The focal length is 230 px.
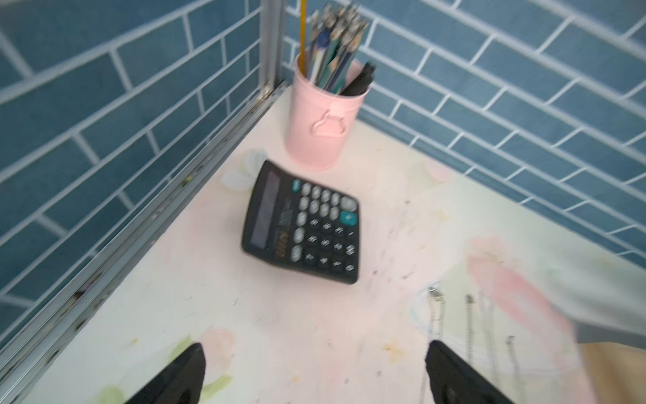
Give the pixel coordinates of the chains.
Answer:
(441, 315)

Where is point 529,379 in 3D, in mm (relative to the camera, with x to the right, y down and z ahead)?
(263, 188, 277)

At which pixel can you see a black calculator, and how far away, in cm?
(303, 227), 27.1 cm

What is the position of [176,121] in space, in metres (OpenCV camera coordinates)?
(-0.188, -0.120, 0.304)

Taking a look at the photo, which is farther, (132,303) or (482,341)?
(482,341)

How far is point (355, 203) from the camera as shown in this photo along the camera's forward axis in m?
0.31

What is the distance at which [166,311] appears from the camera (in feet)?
0.71

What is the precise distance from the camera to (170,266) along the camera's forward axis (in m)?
0.23

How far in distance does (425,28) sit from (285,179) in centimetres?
25.6

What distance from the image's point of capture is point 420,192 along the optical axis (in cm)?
38.0

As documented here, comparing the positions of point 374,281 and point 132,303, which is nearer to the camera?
point 132,303

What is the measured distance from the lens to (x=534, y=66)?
28.3cm

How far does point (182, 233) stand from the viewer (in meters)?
0.25

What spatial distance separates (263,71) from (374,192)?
0.932ft

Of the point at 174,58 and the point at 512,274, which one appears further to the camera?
the point at 512,274

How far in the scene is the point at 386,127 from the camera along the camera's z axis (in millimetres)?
409

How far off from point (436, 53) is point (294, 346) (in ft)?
1.26

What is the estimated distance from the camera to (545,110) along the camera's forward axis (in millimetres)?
315

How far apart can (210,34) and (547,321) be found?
1.951ft
